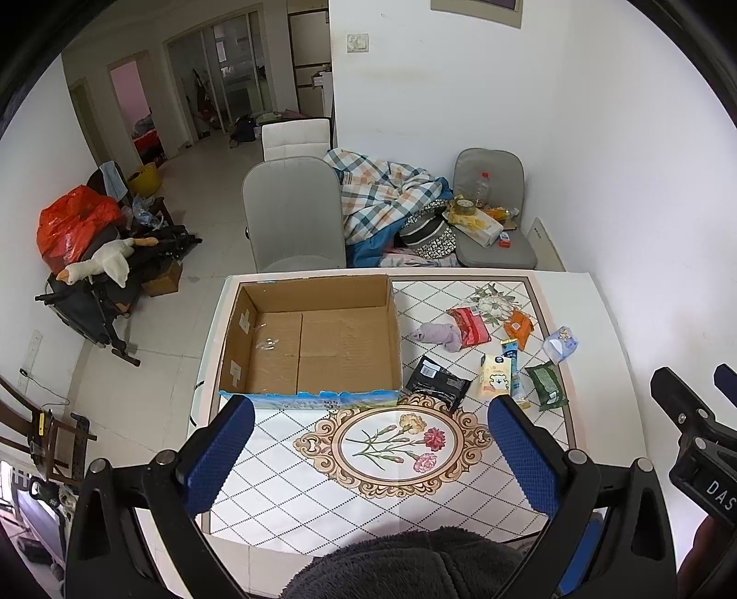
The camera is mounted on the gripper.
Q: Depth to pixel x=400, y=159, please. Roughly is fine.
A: Around 114 cm.
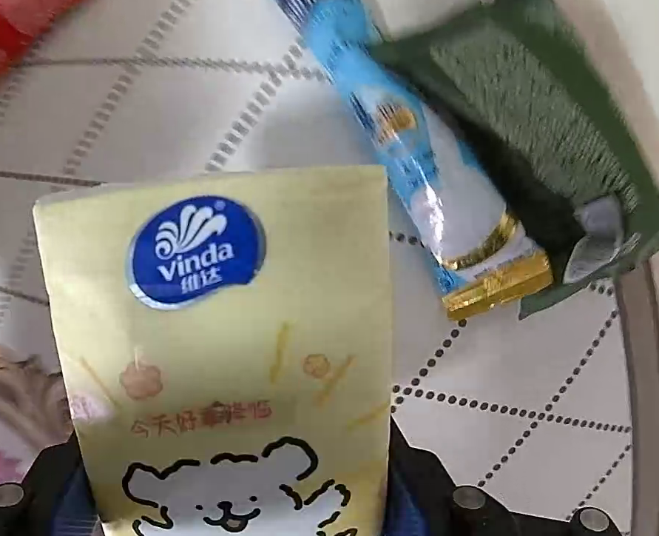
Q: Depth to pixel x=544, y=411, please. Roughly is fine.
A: Around 15 cm.
